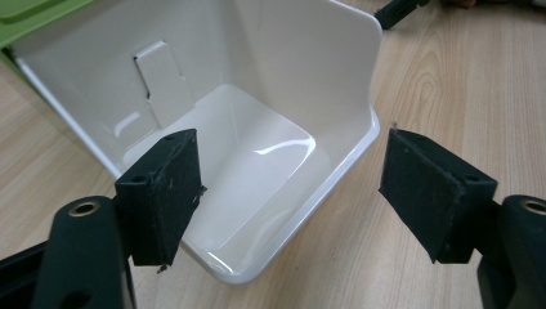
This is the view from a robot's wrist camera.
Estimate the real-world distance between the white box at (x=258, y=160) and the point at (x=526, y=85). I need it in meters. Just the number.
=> 0.268
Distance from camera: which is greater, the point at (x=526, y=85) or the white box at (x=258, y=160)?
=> point at (x=526, y=85)
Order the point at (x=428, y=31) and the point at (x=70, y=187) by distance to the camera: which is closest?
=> point at (x=70, y=187)
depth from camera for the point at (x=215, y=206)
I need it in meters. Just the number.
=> 0.206
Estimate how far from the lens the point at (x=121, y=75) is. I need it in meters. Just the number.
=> 0.201
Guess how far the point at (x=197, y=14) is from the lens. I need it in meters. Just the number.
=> 0.223
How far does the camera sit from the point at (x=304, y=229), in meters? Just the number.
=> 0.195
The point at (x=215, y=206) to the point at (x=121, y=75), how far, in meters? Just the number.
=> 0.117
